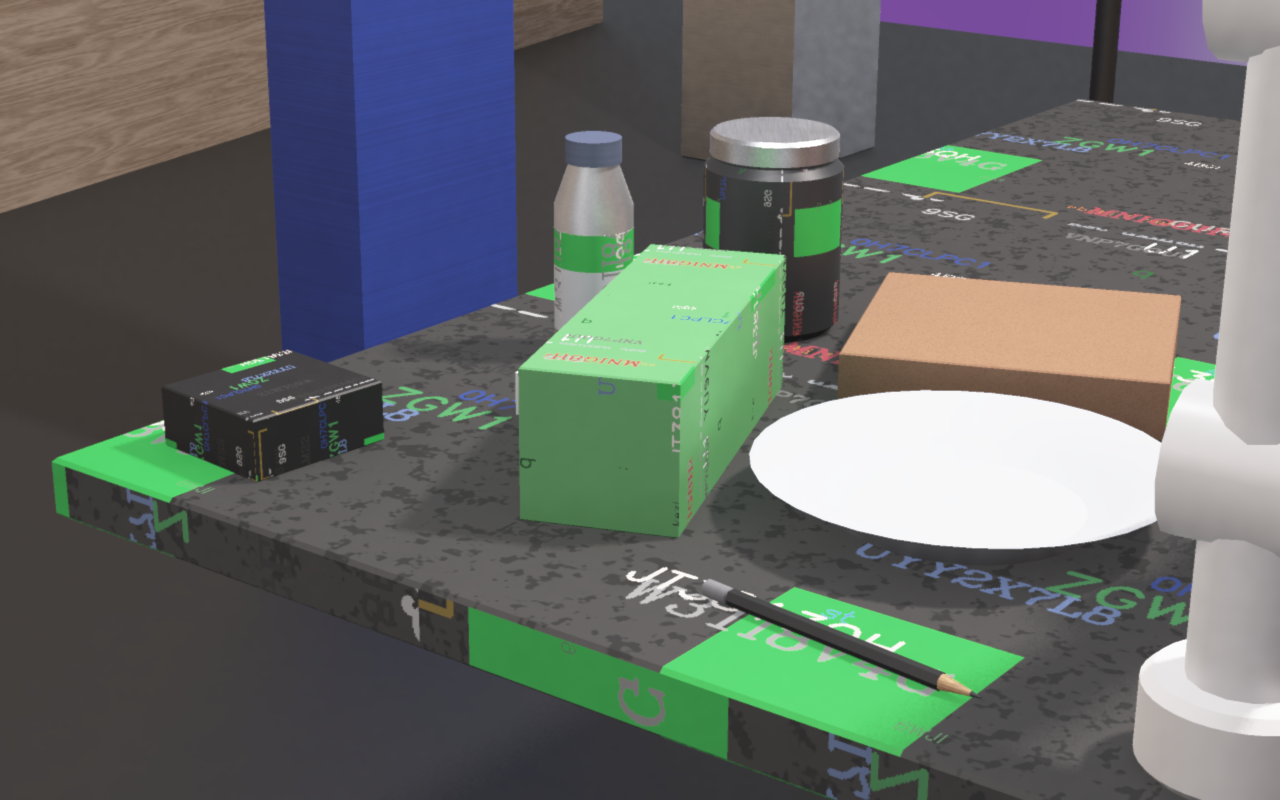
Please report the distance between the lens and the jar at (781, 208). Round it.
Approx. 45 inches
What's the distance to the pencil at (834, 638) from the camera position? Round it.
Approx. 32 inches
Between the bottle at (590, 222) and the box at (651, 390), which is nearer the lens?
The box
Estimate the distance that separates the jar at (781, 208) and the bottle at (590, 222). Round it.
Approx. 4 inches
